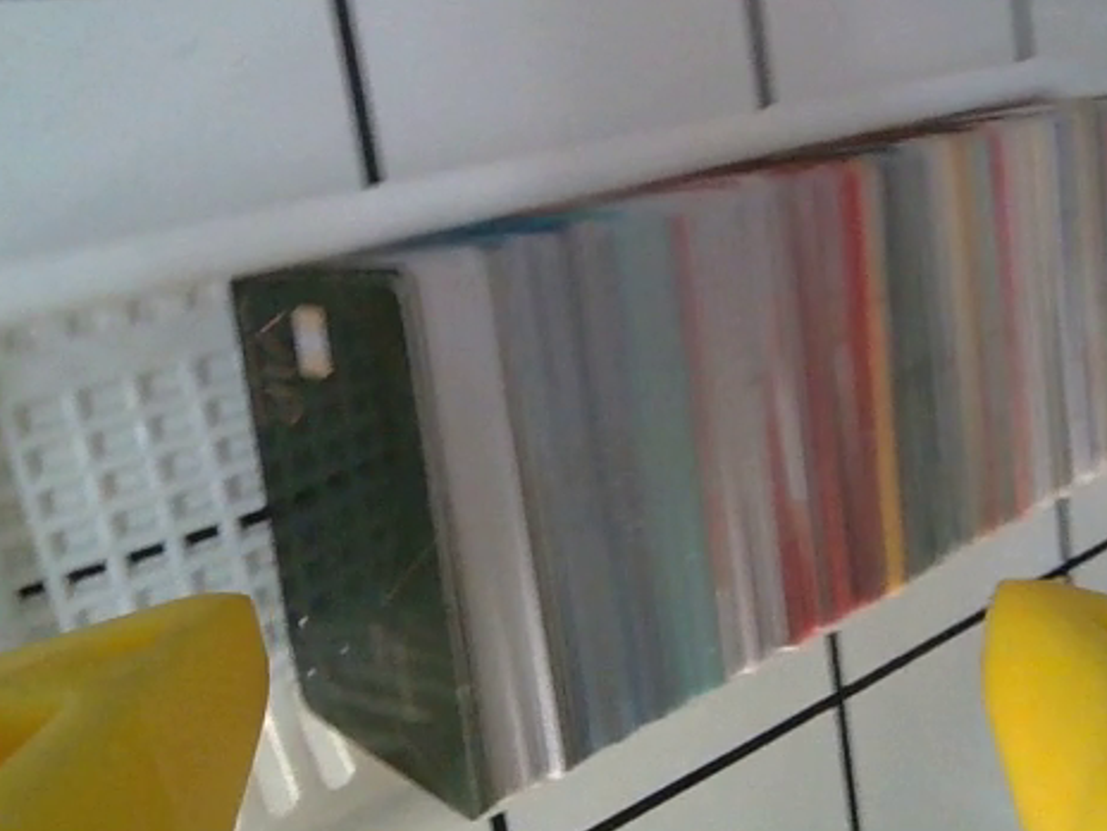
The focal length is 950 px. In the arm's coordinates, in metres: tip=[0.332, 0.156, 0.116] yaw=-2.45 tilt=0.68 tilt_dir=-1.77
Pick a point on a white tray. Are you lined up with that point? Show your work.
White tray: at (91, 395)
Spot straight below the gripper: (431, 512)
Offset right in the picture ≈ -0.040 m
Offset up in the picture ≈ 0.014 m
Picture right, in the arm's axes = (cos(yaw), sin(yaw)) = (cos(-2.45), sin(-2.45)) = (-0.770, -0.638)
Picture up, in the arm's axes = (-sin(yaw), cos(yaw)) = (0.638, -0.770)
Move = offset right · picture right + offset up · picture up = -0.040 · (-0.770, -0.638) + 0.014 · (0.638, -0.770) = (0.040, 0.015) m
Target = tip + move = (0.332, 0.156) + (0.040, 0.015) = (0.372, 0.171) m
Distance to move = √(0.040² + 0.015²) = 0.043 m
Lined up (within 0.02 m)? 0.043 ≥ 0.02, so no
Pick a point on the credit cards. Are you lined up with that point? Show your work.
Credit cards: at (786, 419)
Spot straight below the gripper: (431, 512)
Offset right in the picture ≈ 0.065 m
Offset up in the picture ≈ 0.006 m
Picture right, in the arm's axes = (cos(yaw), sin(yaw)) = (cos(-2.45), sin(-2.45)) = (-0.770, -0.638)
Picture up, in the arm's axes = (-sin(yaw), cos(yaw)) = (0.638, -0.770)
Move = offset right · picture right + offset up · picture up = 0.065 · (-0.770, -0.638) + 0.006 · (0.638, -0.770) = (-0.046, -0.046) m
Target = tip + move = (0.332, 0.156) + (-0.046, -0.046) = (0.286, 0.110) m
Distance to move = √((-0.046)² + (-0.046)²) = 0.065 m
Lined up (within 0.02 m)? 0.065 ≥ 0.02, so no
